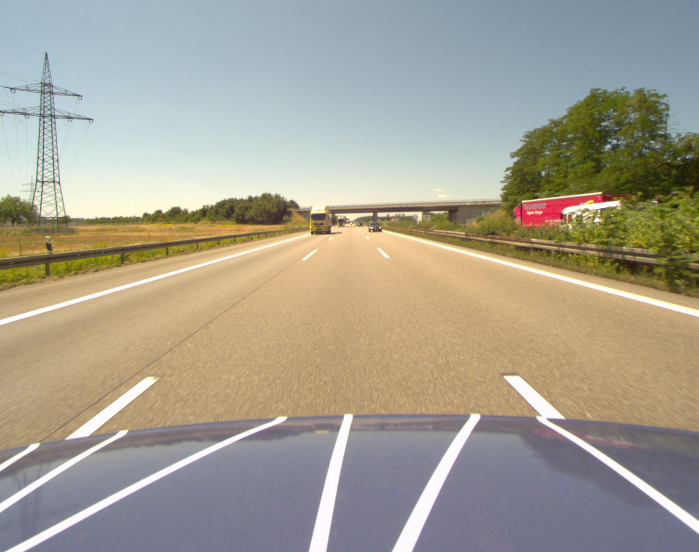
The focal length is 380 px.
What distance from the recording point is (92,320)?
7.04 meters

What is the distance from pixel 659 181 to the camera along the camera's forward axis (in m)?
43.9

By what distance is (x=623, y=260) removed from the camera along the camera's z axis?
9015mm

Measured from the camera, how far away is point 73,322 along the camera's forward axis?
275 inches

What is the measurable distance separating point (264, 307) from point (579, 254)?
29.4 feet

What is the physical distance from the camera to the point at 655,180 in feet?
144

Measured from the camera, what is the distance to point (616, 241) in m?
9.39

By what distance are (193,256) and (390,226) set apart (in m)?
46.9

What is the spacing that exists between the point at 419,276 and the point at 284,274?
14.1ft

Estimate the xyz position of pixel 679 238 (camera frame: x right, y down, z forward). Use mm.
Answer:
(6467, -757, 7325)

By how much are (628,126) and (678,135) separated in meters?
10.8

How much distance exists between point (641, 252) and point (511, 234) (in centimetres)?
996

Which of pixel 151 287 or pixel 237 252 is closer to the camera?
pixel 151 287

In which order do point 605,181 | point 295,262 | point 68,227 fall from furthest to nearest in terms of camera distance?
point 68,227
point 605,181
point 295,262

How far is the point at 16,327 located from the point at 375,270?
9027 mm

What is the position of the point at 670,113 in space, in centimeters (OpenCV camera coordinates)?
(4007, -2019, 4454)

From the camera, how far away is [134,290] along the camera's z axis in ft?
34.1

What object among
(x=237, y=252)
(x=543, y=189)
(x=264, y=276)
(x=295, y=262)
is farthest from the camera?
(x=543, y=189)

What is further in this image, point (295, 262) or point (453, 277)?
point (295, 262)

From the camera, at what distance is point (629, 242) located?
924cm

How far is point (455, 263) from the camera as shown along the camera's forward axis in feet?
45.7

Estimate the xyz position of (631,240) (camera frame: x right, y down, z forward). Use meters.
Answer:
(7.11, -0.94, 9.44)

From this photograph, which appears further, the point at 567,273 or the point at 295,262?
the point at 295,262
